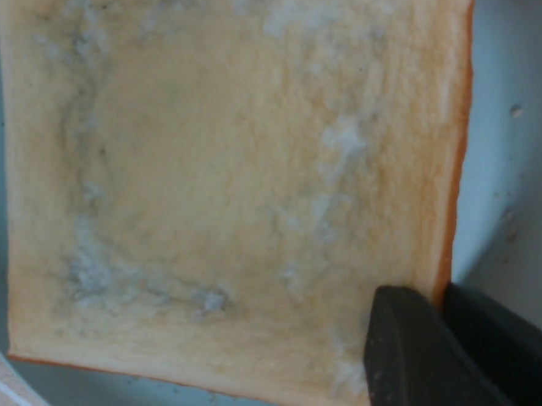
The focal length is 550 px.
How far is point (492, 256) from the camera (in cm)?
15.6
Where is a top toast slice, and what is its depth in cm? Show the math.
Position in the image: (231, 167)
Endpoints: (7, 186), (455, 186)
Size in pixels = 455 − 7 = 448 px
Real size ≈ 10.9 cm
Distance from the camera = focal length × real size / size in pixels = 550 × 10.9 / 448 = 13.4 cm
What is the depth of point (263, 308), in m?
0.123
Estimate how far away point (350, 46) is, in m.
0.116
